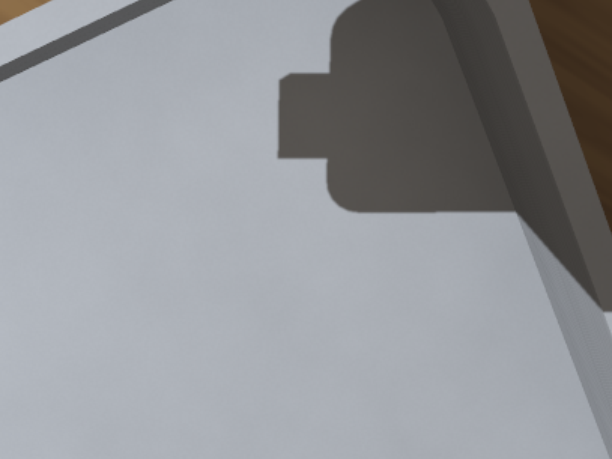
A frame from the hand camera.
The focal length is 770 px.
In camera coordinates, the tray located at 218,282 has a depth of 20.3 centimeters.
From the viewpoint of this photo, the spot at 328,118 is 19.5 centimeters away.
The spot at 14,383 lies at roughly 20.6 centimeters from the camera.
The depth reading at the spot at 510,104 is 16.8 centimeters.
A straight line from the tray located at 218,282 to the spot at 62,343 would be 4.6 centimeters long.
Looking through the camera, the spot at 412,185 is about 20.1 centimeters away.
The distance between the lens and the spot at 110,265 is 20.0 centimeters.
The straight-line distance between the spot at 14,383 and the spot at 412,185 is 11.9 centimeters.
